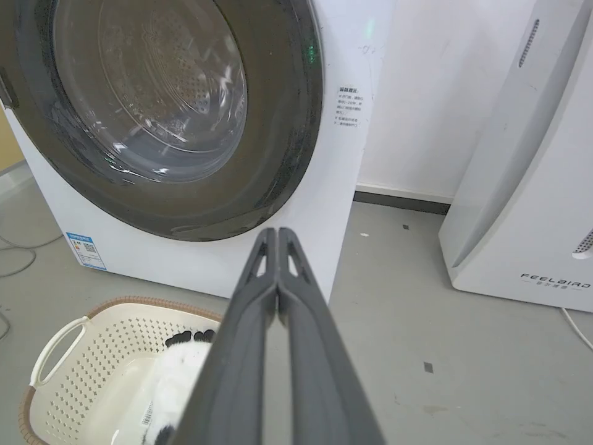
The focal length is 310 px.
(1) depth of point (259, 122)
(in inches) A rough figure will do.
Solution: Approximately 14 inches.
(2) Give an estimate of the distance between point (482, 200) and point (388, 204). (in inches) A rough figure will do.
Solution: Roughly 15 inches.
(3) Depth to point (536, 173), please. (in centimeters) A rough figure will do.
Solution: About 54 centimeters.
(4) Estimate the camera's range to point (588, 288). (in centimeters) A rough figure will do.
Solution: Roughly 68 centimeters.
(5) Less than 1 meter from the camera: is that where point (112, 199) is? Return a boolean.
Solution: true
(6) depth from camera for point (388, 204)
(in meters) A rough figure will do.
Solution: 1.04 meters or so.
